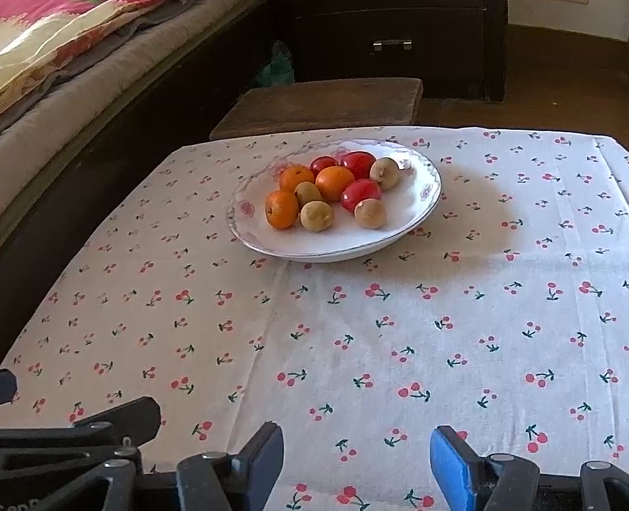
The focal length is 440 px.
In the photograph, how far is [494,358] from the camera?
26.1 cm

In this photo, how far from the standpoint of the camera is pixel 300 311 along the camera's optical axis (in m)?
0.326

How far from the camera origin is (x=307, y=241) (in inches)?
14.73

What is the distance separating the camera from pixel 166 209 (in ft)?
1.567

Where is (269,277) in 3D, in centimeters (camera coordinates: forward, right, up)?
(36.1, -3.6, -1.7)

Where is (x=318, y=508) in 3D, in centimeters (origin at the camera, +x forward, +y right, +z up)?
(21.3, 0.0, -13.7)

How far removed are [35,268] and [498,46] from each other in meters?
1.035

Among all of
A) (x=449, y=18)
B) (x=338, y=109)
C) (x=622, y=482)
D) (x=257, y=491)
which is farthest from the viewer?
(x=449, y=18)

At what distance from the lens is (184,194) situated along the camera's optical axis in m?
0.498

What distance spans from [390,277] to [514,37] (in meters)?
1.267

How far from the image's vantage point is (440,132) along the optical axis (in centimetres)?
48.6

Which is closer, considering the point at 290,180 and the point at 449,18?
the point at 290,180

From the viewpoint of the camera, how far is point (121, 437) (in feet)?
0.471

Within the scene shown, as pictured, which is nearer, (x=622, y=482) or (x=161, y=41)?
(x=622, y=482)

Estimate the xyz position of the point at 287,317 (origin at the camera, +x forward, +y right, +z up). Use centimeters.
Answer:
(32.4, -2.0, -4.5)

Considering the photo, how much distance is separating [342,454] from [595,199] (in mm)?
324

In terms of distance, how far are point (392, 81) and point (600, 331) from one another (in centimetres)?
48.2

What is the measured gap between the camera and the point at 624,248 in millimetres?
296

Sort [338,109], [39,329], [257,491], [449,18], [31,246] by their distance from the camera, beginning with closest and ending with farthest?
[257,491]
[39,329]
[31,246]
[338,109]
[449,18]

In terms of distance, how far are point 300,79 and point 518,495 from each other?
118.1 cm

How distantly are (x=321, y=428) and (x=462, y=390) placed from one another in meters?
0.089

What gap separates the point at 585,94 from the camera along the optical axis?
41.05 inches

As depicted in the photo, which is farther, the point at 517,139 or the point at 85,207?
the point at 85,207
